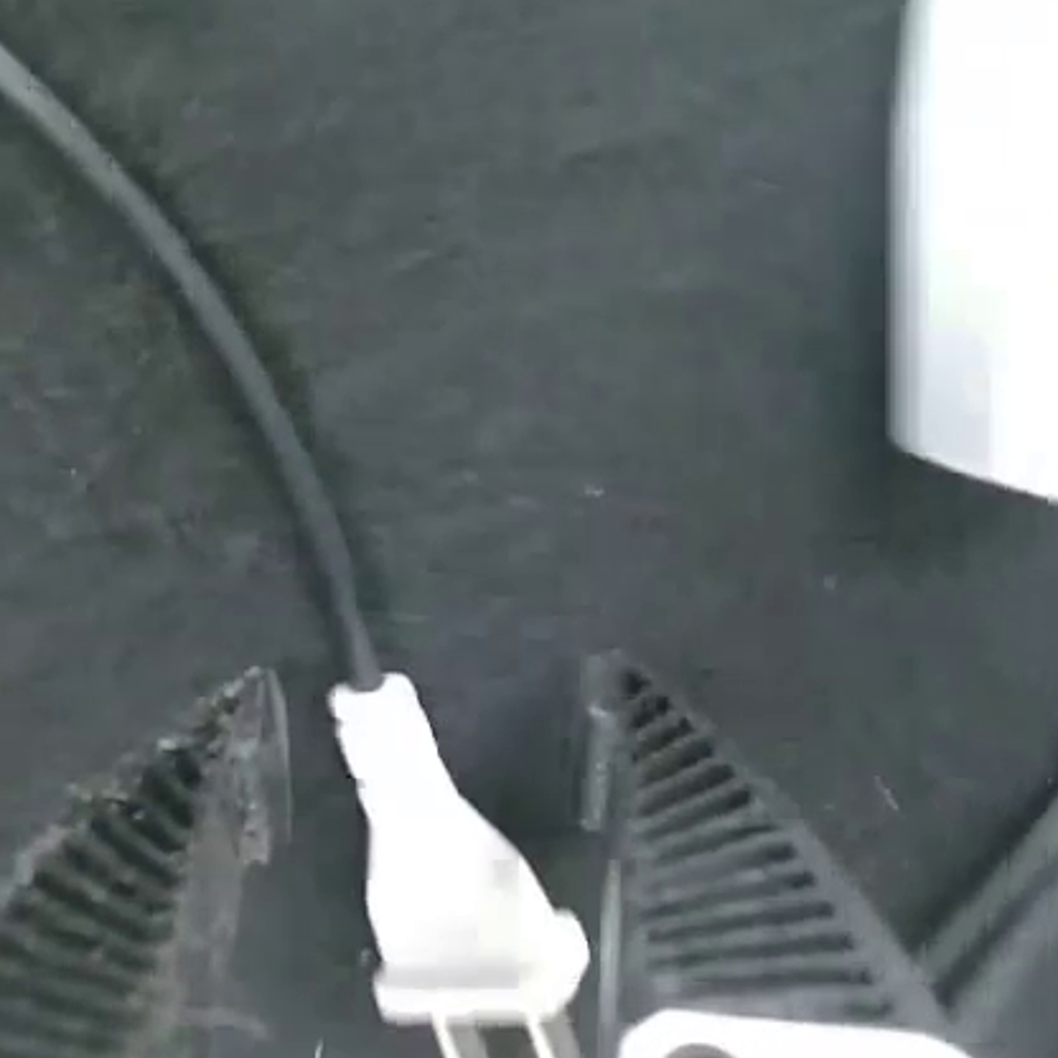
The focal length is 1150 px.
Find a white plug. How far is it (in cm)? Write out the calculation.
Location: (479, 954)
Edges: (370, 914), (541, 888)
Size in pixels = √((541 − 370)² + (914 − 888)²) = 173 px
True size ≈ 1.9 cm
Distance from the camera = focal length × true size / size in pixels = 1150 × 1.9 / 173 = 12.6 cm
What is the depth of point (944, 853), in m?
0.144
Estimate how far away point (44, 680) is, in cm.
11.9
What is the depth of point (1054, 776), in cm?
14.2
